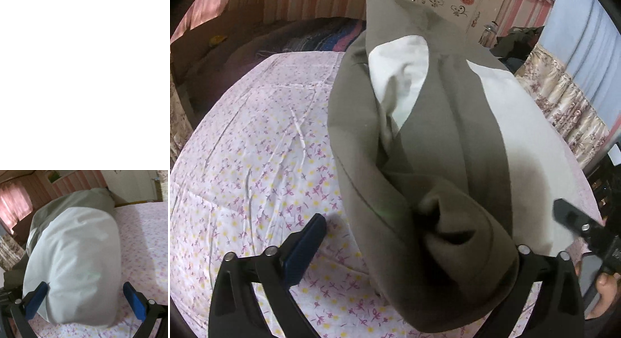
Need the farther of the point at (40,184) and the point at (132,253) from the camera.
Options: the point at (132,253) | the point at (40,184)
-> the point at (40,184)
Depth of the floral bedsheet at pixel (159,250) from the viewer?
Options: 6.0 in | 12.1 in | 24.3 in | 3.0 in
-> 6.0 in
Distance of the point at (11,231) from the lens?
Options: 12.8 in | 80.0 in | 23.6 in | 43.4 in
-> 80.0 in
What's the distance from my viewpoint to the point at (133,218)?
Options: 19.3 in | 10.8 in
-> 10.8 in
is the point at (110,325) behind the point at (39,191) depth-wise
Options: Yes | No
-> No
Distance of the point at (120,306) from the lens?
Options: 4.9 in | 3.2 in
-> 4.9 in
Distance between the floral bedsheet at pixel (159,250) and the point at (132,253) please
Options: 1.4 in | 0.7 in | 2.7 in | 5.4 in
-> 2.7 in
